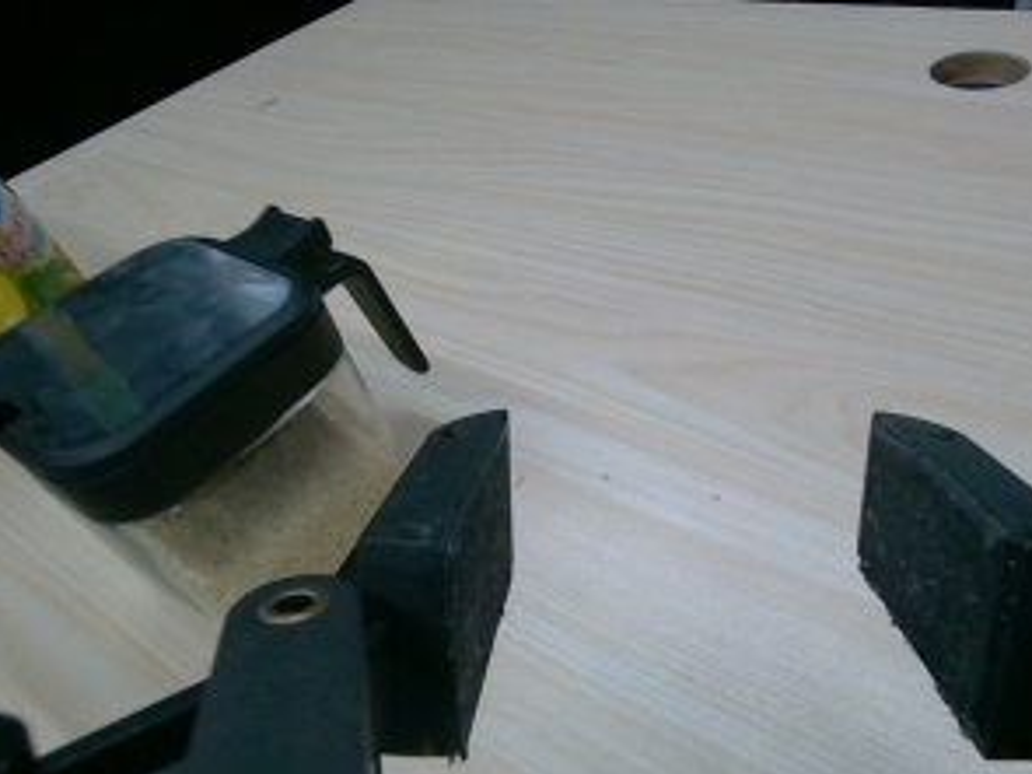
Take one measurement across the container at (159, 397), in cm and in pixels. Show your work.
True span: about 9.1 cm
Edges: (98, 526), (334, 248)
Span in the image = sqrt((334 - 98)^2 + (526 - 248)^2) = 365 px
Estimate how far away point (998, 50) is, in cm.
41.3
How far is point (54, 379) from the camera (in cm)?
17.5
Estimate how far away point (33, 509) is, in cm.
27.7
